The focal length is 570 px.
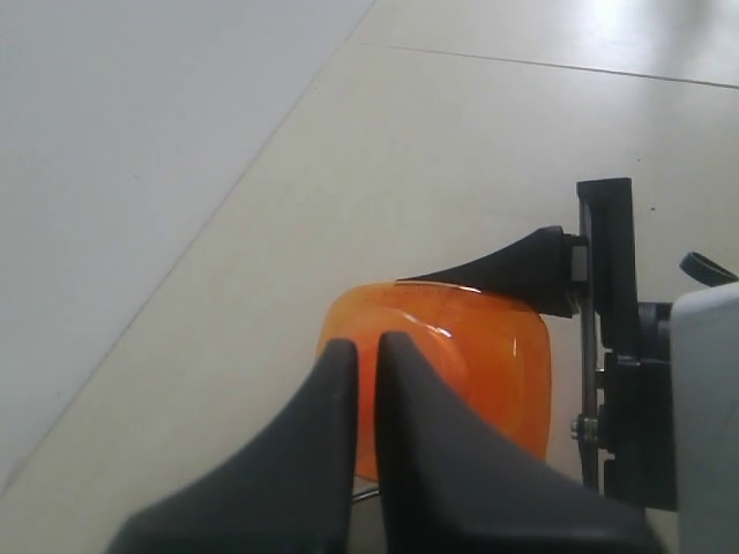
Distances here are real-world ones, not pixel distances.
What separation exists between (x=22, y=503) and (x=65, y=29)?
1.018ft

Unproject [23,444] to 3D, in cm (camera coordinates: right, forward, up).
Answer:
(-24.6, 41.1, -13.9)

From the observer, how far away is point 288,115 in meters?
0.597

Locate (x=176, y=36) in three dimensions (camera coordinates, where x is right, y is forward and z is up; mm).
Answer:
(-143, 430, 161)

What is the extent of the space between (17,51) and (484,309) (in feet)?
0.988

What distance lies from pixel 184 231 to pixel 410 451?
46.4cm

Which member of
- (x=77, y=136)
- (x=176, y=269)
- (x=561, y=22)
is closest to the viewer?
(x=77, y=136)

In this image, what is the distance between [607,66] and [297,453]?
0.620 meters

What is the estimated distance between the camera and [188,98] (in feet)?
1.521

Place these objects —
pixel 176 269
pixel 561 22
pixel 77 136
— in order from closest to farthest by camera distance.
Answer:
pixel 77 136 < pixel 176 269 < pixel 561 22

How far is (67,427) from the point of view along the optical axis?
0.415m

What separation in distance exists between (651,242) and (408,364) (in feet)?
1.398

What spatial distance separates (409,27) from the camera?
0.674 m

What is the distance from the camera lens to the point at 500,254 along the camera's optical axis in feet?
0.741

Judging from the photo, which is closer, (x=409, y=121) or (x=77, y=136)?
(x=77, y=136)

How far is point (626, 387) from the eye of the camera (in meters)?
0.205

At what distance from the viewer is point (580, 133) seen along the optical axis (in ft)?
1.762

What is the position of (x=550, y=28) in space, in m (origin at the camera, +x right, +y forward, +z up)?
(0.205, 0.643, 0.250)

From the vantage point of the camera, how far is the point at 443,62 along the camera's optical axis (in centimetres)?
62.4

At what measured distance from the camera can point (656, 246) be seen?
460mm

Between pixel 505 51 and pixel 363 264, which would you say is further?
pixel 505 51

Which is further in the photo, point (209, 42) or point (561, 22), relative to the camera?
point (561, 22)

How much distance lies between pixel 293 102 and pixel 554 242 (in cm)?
44.4
